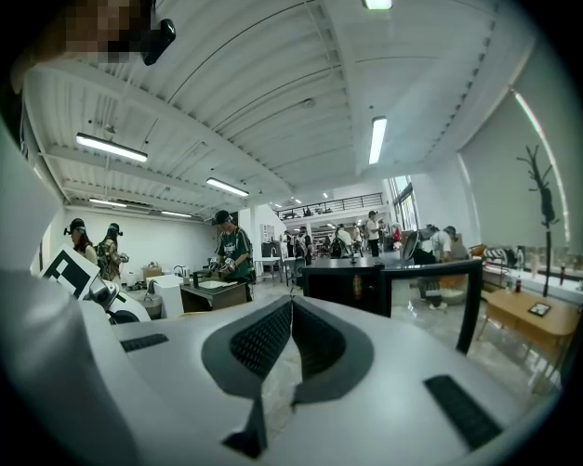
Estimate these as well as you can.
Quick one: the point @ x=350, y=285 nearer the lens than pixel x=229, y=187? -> yes
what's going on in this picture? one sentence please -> a fisheye view past a gripper's dark textured jaws shows a big white room with several people standing around and working at tables.
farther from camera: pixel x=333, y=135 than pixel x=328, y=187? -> no
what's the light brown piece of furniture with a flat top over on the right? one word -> table
